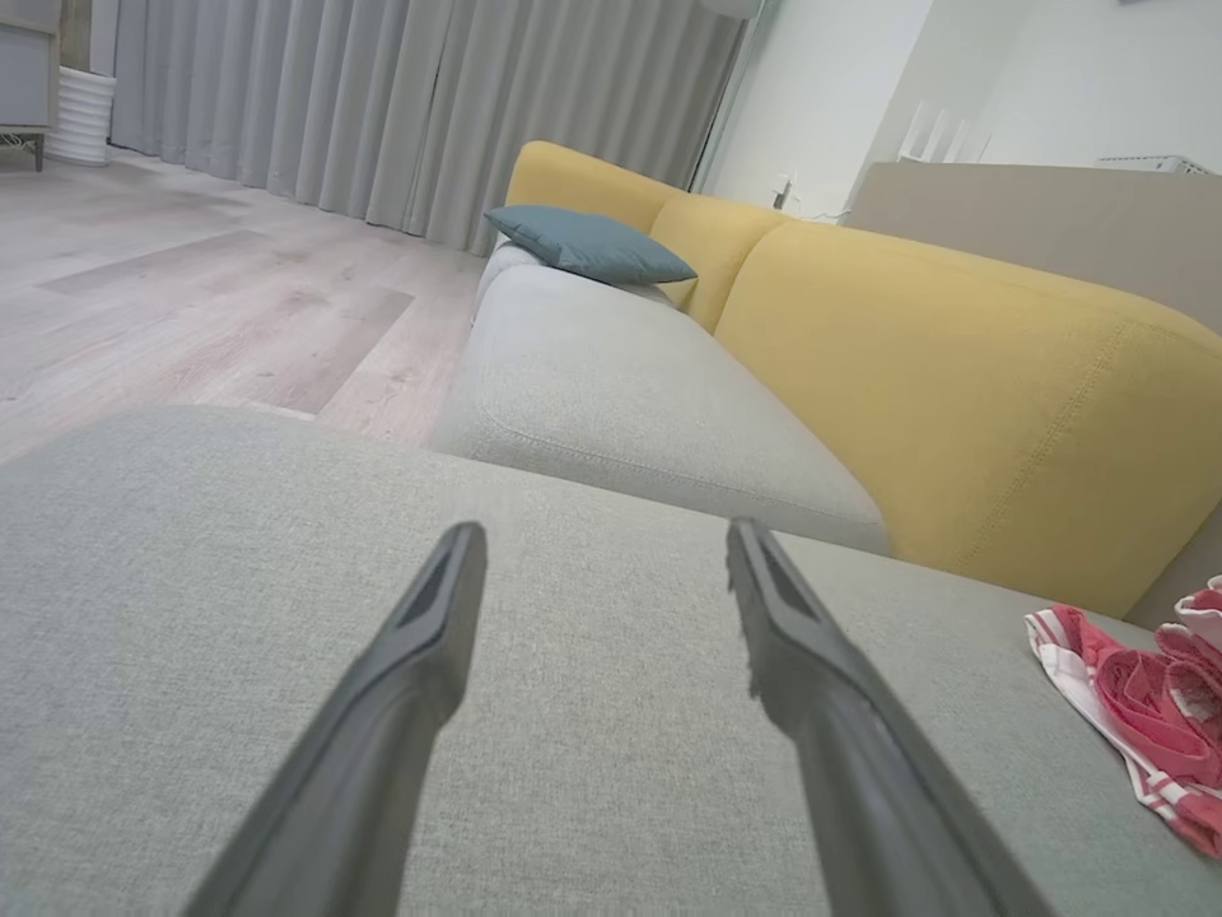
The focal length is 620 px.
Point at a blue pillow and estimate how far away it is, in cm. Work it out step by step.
Position in the image: (582, 243)
Opposite edges: (487, 213), (694, 277)
Size in the image = sqrt((694 - 487)**2 + (277 - 213)**2) = 217 px
True size ~ 64.1 cm
Distance from the camera = focal length * true size / size in the image = 620 * 64.1 / 217 = 183.1 cm
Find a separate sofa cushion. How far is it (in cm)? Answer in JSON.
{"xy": [605, 399], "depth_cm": 75.0}
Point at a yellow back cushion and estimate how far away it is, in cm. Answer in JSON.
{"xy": [1029, 405], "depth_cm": 69.0}
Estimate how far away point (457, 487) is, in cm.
43.4
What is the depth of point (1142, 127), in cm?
123.6
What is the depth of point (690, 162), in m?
3.510
